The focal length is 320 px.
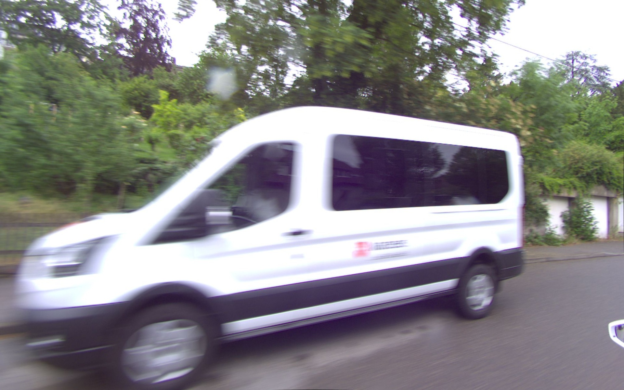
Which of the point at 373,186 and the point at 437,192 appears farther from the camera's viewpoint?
the point at 437,192

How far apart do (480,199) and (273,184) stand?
9.58 feet

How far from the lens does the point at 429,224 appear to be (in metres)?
3.72

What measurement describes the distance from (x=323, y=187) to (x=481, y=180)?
257 centimetres

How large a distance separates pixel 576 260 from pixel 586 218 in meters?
8.61

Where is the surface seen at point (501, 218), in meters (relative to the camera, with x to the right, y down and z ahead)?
(2.60, 0.28, 4.45)

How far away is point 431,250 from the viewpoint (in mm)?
3755

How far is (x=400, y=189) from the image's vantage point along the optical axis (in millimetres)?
3593

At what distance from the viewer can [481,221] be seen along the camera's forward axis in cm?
422

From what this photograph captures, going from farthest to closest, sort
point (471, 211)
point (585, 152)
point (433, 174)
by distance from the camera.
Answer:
point (585, 152), point (471, 211), point (433, 174)

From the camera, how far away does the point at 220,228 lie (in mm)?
2664

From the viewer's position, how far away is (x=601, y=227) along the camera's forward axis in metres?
16.7

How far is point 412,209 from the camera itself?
141 inches

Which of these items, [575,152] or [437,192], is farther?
[575,152]

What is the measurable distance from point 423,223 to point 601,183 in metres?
18.5

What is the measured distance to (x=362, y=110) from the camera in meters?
3.38

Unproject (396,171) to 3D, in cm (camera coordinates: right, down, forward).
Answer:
(90, -27, 351)

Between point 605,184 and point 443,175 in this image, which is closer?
point 443,175

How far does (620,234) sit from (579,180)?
337cm

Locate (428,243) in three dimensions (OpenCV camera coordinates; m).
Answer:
(1.34, 0.52, 3.74)

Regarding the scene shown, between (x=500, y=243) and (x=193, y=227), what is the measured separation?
4.06 m

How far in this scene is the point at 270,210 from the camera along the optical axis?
112 inches

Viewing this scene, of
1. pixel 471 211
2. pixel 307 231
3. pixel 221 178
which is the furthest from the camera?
pixel 471 211
